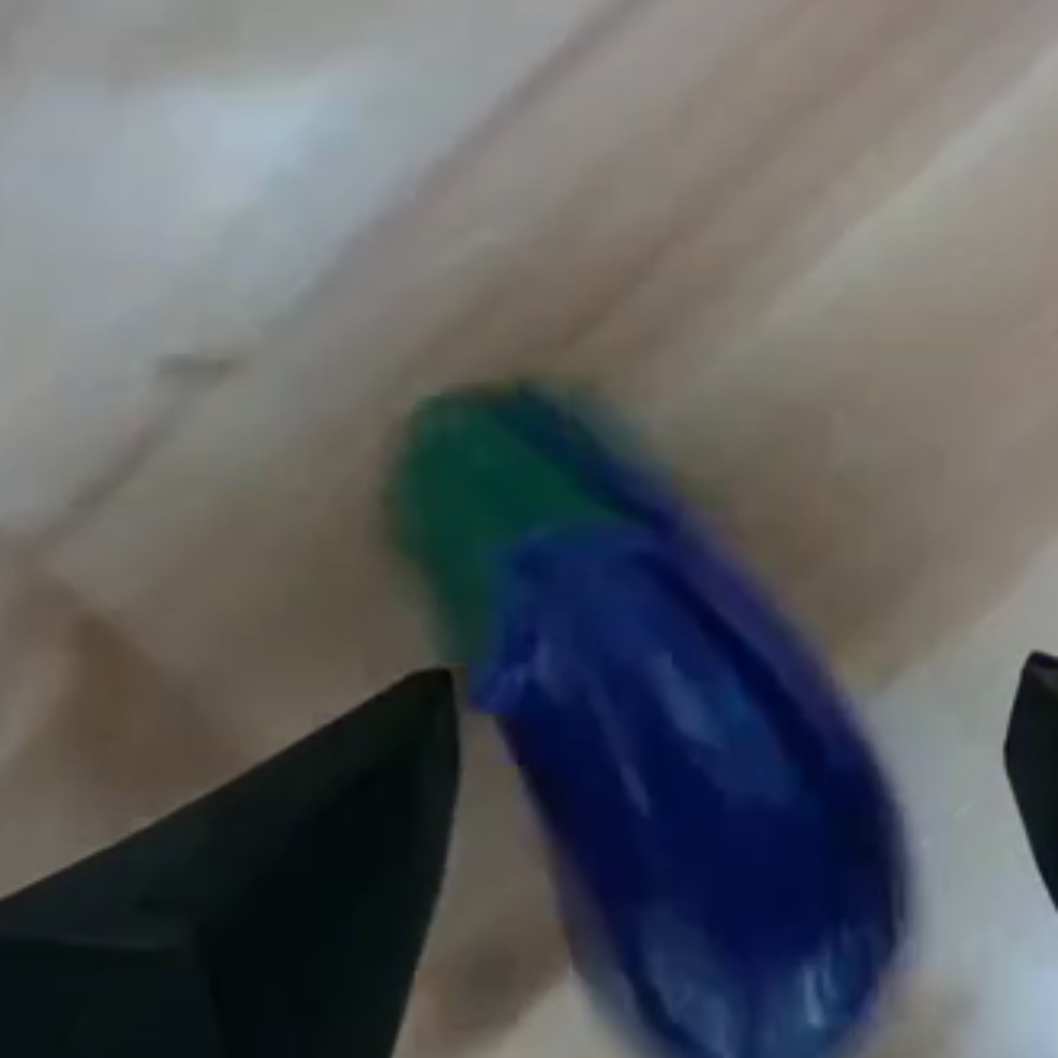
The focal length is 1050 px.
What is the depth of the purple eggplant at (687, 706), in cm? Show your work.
Physical size: about 2.9 cm
Opposite edges: (522, 778), (811, 654)
Apparent size = sqrt((811 - 522)^2 + (778 - 654)^2) = 314 px
Distance = focal length * physical size / apparent size = 1050 * 2.9 / 314 = 9.7 cm
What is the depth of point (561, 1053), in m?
0.127
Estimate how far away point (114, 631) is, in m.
0.107
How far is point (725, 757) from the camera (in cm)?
9.0
